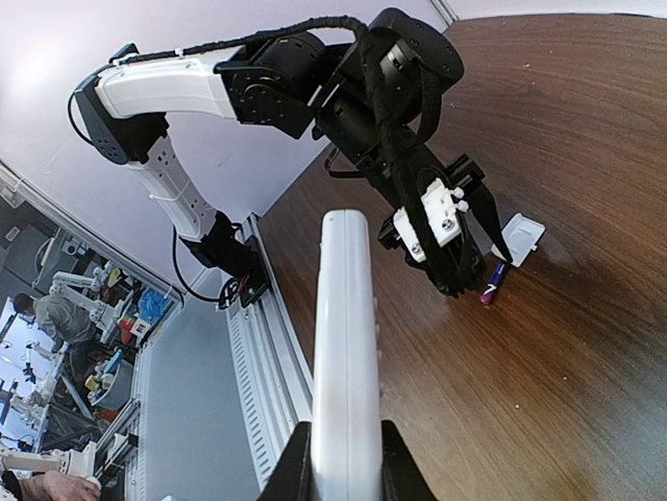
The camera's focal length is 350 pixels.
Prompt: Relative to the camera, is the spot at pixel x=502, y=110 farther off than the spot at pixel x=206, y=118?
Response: no

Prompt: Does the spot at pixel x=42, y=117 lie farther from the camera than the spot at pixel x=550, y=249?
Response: yes

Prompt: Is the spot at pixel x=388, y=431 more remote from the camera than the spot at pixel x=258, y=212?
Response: no

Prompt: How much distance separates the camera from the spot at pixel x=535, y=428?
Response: 20.9 centimetres

